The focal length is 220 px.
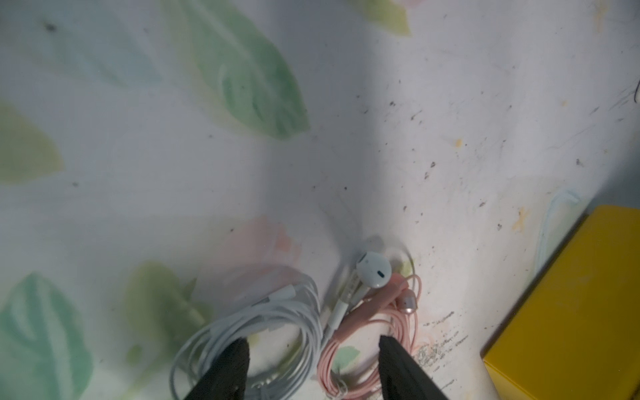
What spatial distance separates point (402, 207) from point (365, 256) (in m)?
0.03

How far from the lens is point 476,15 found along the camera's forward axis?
0.10m

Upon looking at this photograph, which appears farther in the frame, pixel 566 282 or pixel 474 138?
pixel 566 282

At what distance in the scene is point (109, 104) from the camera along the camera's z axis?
60mm

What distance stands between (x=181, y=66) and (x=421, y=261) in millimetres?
144

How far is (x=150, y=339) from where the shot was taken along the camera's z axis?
80mm

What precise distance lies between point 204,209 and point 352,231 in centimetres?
6.5

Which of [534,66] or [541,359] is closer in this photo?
[534,66]

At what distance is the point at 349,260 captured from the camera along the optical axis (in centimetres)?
11.1

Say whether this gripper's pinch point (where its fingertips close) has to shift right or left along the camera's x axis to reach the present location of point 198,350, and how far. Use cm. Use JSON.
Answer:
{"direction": "left", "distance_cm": 4.5}

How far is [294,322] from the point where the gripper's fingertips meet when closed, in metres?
0.01

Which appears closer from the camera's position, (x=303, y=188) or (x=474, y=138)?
(x=303, y=188)

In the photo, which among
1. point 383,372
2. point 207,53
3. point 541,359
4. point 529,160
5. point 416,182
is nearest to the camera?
point 207,53

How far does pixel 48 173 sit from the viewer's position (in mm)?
58

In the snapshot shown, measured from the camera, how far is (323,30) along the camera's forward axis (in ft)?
0.26

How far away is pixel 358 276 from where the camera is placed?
11.3cm

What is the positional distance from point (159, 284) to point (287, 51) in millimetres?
86

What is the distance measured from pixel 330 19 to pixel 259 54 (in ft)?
0.10

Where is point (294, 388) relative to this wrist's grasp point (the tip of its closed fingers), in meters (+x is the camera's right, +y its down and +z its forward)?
(-0.009, 0.029, 0.014)

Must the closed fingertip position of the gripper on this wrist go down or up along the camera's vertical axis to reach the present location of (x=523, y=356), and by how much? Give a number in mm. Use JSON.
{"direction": "down", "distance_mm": 63}

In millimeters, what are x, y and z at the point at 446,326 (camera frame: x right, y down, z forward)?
(103, 81, 172)

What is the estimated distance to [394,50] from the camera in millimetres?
92

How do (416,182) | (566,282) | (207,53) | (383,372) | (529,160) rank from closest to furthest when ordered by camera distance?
(207,53), (383,372), (416,182), (529,160), (566,282)

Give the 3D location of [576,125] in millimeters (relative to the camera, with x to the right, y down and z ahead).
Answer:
(209, -66, 178)

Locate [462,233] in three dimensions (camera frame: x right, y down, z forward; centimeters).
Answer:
(10.0, 1.2, 14.8)

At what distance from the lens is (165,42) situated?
0.06 m

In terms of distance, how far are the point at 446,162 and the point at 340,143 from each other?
0.228ft
